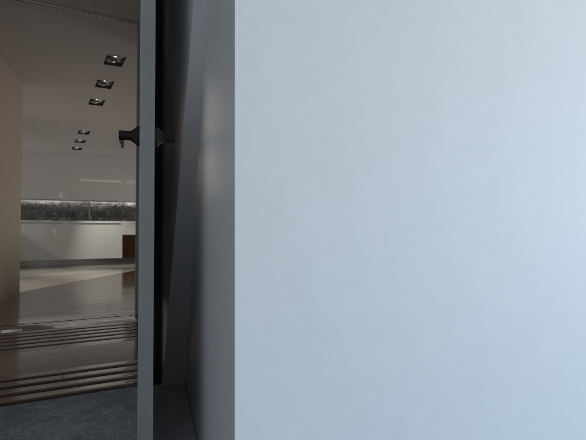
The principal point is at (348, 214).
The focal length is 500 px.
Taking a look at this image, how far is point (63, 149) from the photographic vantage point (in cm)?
1072

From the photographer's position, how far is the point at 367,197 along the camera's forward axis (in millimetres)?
1023

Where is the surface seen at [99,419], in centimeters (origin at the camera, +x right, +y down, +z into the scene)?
(-91, 75, 184)

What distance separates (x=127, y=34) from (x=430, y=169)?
4.41 meters

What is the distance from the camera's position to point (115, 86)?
618 centimetres

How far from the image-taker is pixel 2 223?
5254 millimetres

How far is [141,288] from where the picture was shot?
1.40 m

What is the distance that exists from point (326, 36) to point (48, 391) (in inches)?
80.6

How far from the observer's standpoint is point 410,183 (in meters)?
1.06

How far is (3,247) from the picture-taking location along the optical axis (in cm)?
530

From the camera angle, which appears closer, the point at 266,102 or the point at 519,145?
the point at 266,102

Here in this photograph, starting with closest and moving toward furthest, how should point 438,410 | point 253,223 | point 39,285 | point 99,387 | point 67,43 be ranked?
point 253,223
point 438,410
point 99,387
point 67,43
point 39,285

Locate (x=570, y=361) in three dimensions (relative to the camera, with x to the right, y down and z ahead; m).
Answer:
(0.53, 0.35, 1.21)

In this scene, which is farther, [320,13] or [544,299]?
[544,299]

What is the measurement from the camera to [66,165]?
449 inches

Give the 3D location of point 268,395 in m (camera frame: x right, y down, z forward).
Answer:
(-0.15, 0.33, 0.93)

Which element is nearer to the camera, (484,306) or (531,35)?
(484,306)

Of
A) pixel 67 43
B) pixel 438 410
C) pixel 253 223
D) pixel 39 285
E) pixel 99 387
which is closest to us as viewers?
pixel 253 223

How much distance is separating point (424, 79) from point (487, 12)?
0.24m

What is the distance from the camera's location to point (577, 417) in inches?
47.8

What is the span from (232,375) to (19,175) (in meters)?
6.25

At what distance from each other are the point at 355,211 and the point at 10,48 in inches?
212

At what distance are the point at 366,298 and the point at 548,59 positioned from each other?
29.0 inches
